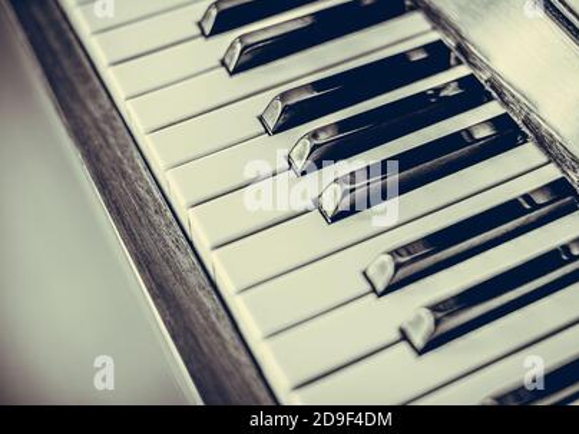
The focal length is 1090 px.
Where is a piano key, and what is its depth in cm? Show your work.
Position in the image: (359, 222)
Edges: (215, 271), (542, 156)
Apparent size = √((542 - 215)² + (271 - 156)²) = 347 px
Actual size ≈ 14.3 cm
Depth = focal length × actual size / apparent size = 1090 × 14.3 / 347 = 44.9 cm
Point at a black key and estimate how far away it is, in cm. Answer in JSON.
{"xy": [513, 291], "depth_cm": 43.5}
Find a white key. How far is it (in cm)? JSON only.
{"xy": [396, 307], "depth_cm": 43.2}
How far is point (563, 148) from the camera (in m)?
0.467
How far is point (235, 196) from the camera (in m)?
0.456
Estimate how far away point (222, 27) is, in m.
0.510
